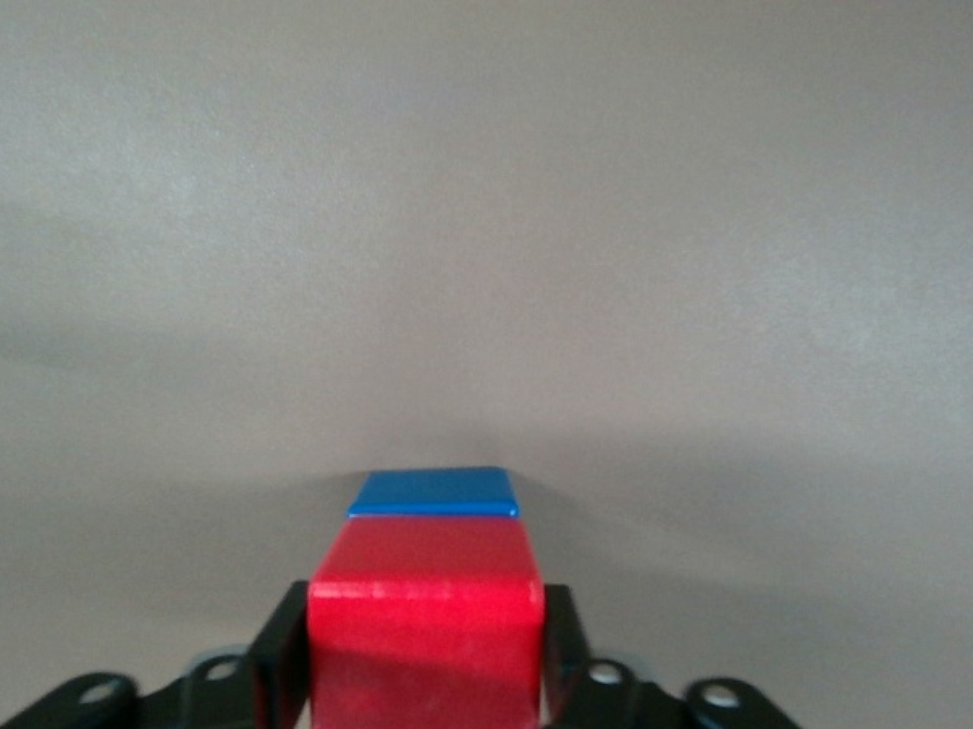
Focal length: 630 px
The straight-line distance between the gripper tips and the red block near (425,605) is 33 mm.
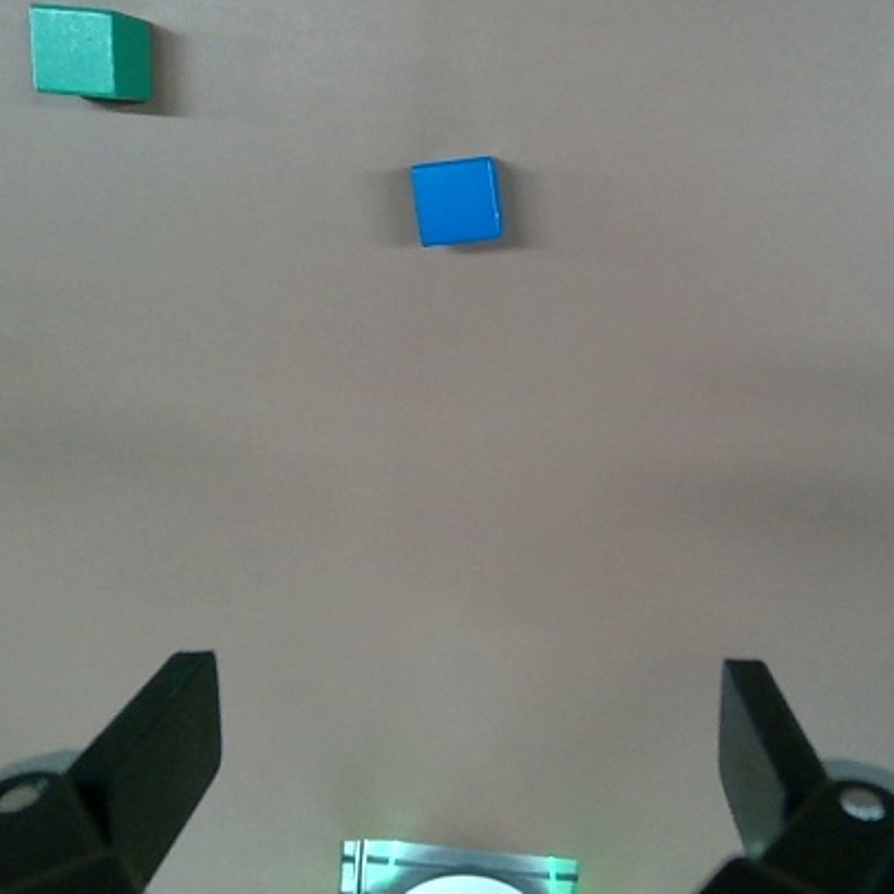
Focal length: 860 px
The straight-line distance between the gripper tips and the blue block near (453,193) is 394 mm.
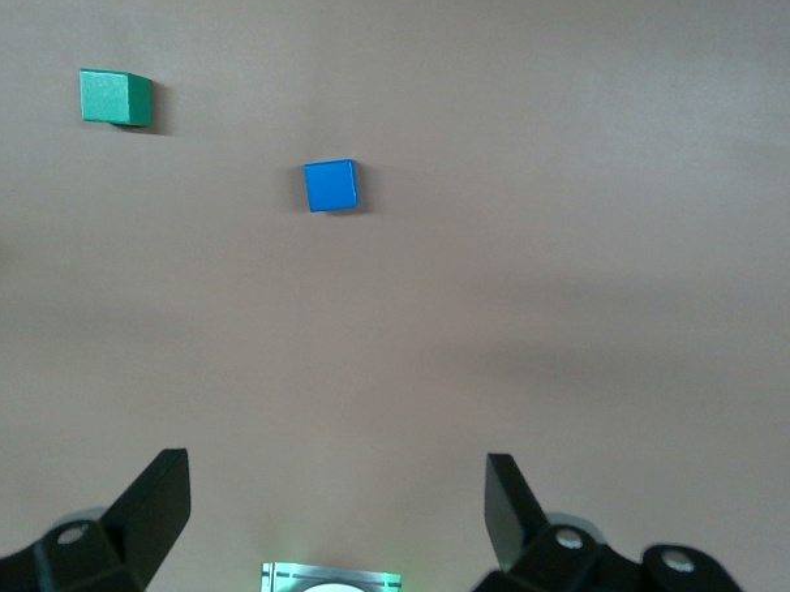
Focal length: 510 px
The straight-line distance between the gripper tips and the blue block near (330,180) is 394 mm.
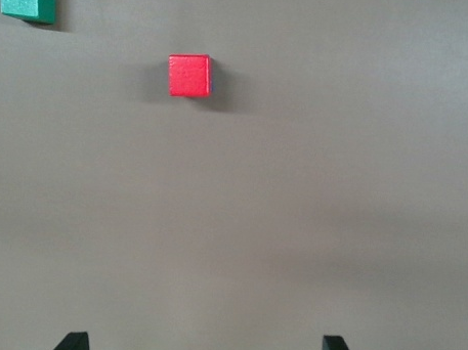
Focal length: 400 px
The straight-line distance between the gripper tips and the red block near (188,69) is 424 mm.
